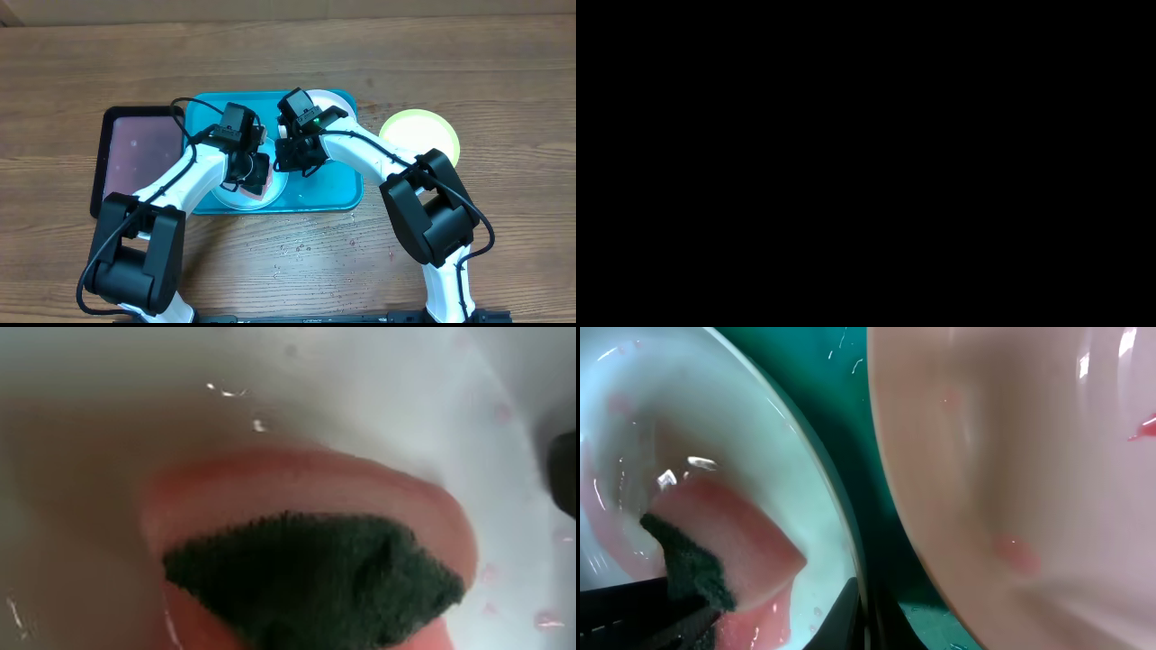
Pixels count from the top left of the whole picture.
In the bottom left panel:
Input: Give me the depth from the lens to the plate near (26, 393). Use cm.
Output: It's about 8.3 cm away.
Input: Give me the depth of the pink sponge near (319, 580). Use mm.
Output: Somewhere near 88 mm.
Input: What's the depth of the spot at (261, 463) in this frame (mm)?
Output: The camera is 91 mm from the spot at (261, 463).
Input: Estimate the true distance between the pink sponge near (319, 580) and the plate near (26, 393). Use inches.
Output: roughly 2.2 in
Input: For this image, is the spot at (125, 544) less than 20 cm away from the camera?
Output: Yes.
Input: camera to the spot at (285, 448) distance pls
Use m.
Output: Estimated at 0.091 m.
